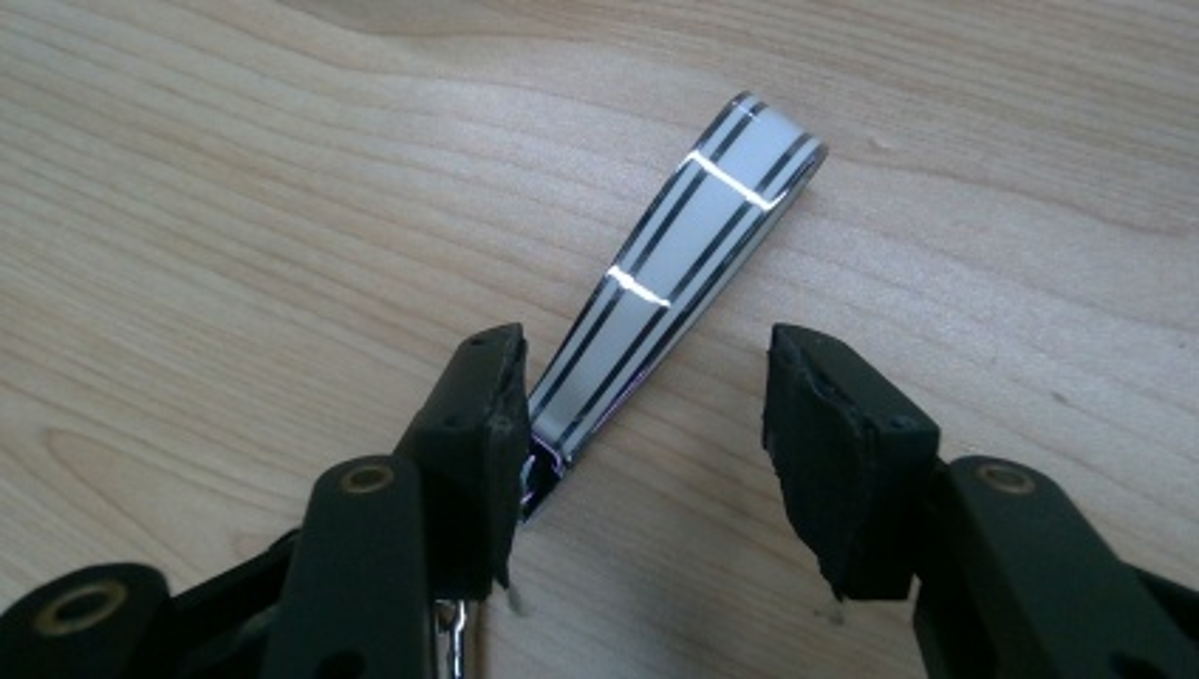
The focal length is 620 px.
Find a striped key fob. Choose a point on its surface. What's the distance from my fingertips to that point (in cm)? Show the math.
Where the fingertips would meet: at (646, 375), depth ~ 11.2 cm
Striped key fob: at (747, 168), depth ~ 9.8 cm
Ahead = object depth - fingertip depth = 9.8 - 11.2 = -1.4 cm
Right of the fingertips ~ 1.5 cm
Down from the fingertips ~ -3.4 cm
Straight-line distance = sqrt(ahead**2 + right**2 + down**2) = sqrt((-1.4)**2 + 1.5**2 + (-3.4)**2) = 4.0 cm
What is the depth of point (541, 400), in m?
0.118
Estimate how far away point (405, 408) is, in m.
0.131
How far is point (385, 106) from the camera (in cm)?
13.6
